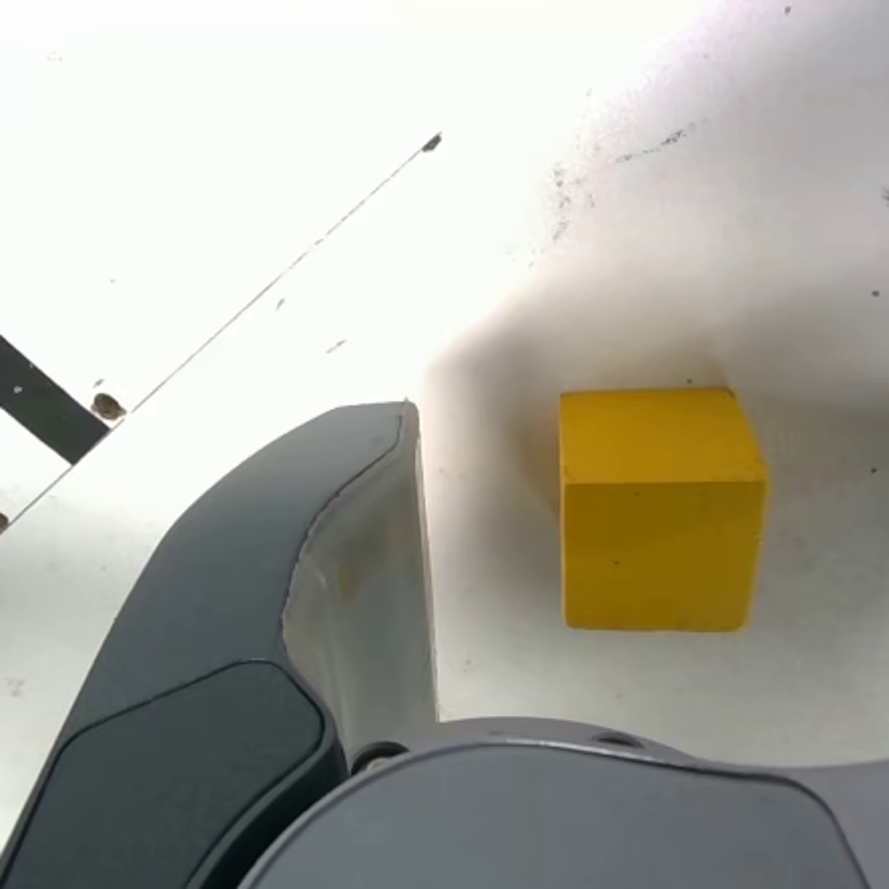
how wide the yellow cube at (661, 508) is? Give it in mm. 40 mm
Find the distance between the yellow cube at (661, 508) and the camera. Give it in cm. 15.7 cm
